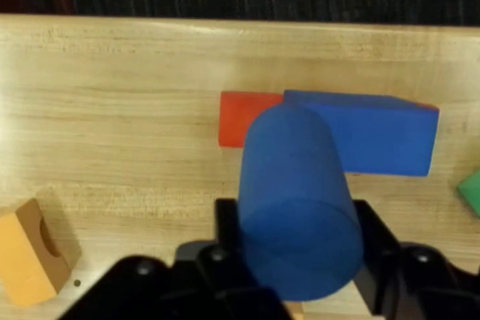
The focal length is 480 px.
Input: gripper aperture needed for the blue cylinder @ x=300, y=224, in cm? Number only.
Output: 3.5
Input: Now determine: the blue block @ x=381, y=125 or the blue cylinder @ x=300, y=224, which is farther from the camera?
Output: blue block
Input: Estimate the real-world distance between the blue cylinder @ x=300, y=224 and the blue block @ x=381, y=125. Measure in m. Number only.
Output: 0.139
